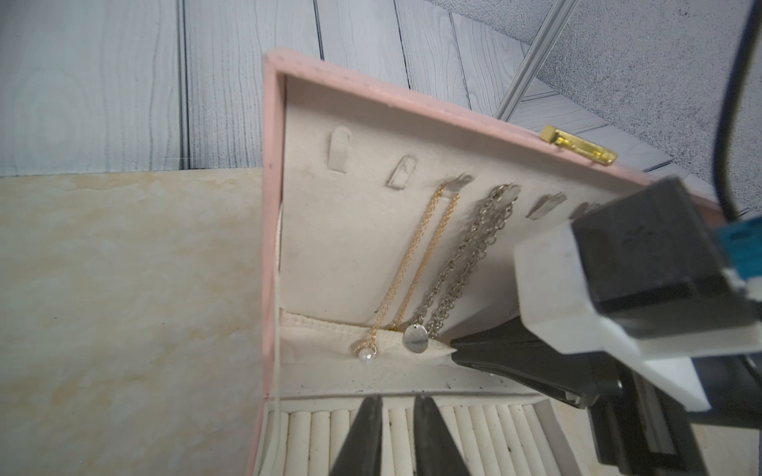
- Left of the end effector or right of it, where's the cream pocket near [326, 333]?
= left
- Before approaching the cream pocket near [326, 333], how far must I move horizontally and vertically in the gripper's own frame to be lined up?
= left by 0.039 m; down by 0.028 m
